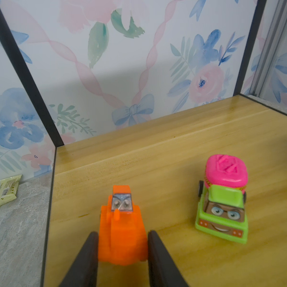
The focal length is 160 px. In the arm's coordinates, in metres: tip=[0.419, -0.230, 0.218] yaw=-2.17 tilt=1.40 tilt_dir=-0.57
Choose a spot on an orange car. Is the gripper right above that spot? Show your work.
Orange car: pixel (122, 236)
Where the gripper would land: (121, 239)
Gap right in the picture ≈ 0.003 m
Gap up in the picture ≈ -0.006 m
Picture right, in the arm's axes = (cos(yaw), sin(yaw)) = (cos(-2.17), sin(-2.17)) = (-0.564, -0.826)
Picture up, in the arm's axes = (-sin(yaw), cos(yaw)) = (0.826, -0.564)
Move = gap right × picture right + gap up × picture up = 0.003 × (-0.564, -0.826) + (-0.006) × (0.826, -0.564) = (-0.007, 0.001) m
New position = tip + move = (0.419, -0.230) + (-0.007, 0.001) = (0.412, -0.229) m
Distance to move = √((-0.007)² + 0.001²) = 0.007 m
Lined up (within 0.02 m)? 0.007 < 0.02, so yes
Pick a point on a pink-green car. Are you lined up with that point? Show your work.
Pink-green car: pixel (222, 198)
Where the gripper would land: (121, 239)
Gap right in the picture ≈ 0.064 m
Gap up in the picture ≈ 0.017 m
Picture right, in the arm's axes = (cos(yaw), sin(yaw)) = (cos(-2.17), sin(-2.17)) = (-0.564, -0.826)
Picture up, in the arm's axes = (-sin(yaw), cos(yaw)) = (0.826, -0.564)
Move = gap right × picture right + gap up × picture up = 0.064 × (-0.564, -0.826) + 0.017 × (0.826, -0.564) = (-0.022, -0.062) m
New position = tip + move = (0.419, -0.230) + (-0.022, -0.062) = (0.397, -0.292) m
Distance to move = √((-0.022)² + (-0.062)²) = 0.066 m
Lined up (within 0.02 m)? 0.066 ≥ 0.02, so no
